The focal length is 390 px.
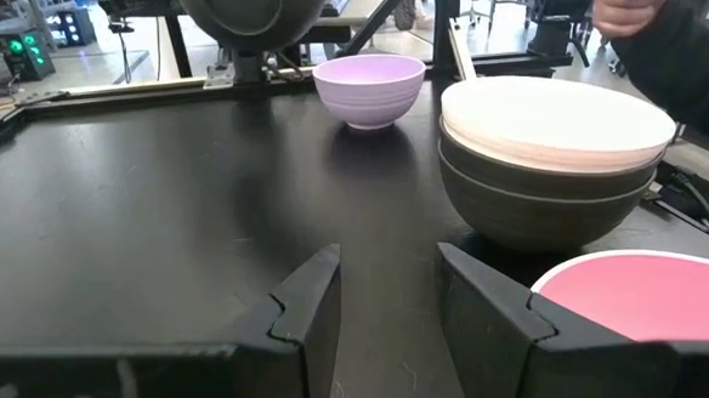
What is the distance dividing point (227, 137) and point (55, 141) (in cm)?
25.0

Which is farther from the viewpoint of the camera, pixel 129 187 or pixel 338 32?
pixel 338 32

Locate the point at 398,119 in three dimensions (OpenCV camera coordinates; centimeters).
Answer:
(6.4, -11.5, 56.9)

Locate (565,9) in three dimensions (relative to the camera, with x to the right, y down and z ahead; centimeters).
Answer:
(40.5, -36.5, 74.6)

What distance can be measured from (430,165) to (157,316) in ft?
1.010

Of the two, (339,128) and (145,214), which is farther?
(339,128)

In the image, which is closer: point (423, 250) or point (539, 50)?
point (423, 250)

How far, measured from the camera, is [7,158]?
50.1 cm

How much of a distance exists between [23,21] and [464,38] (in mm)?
5644

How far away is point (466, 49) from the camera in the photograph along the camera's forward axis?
705mm

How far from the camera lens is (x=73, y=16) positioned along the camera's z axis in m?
5.025

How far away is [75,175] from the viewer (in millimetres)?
455

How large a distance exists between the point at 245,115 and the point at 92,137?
21.5 centimetres

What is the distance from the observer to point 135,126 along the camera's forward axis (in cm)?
58.2

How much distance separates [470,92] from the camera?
1.025 ft

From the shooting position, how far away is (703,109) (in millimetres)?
476

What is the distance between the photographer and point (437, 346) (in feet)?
0.795
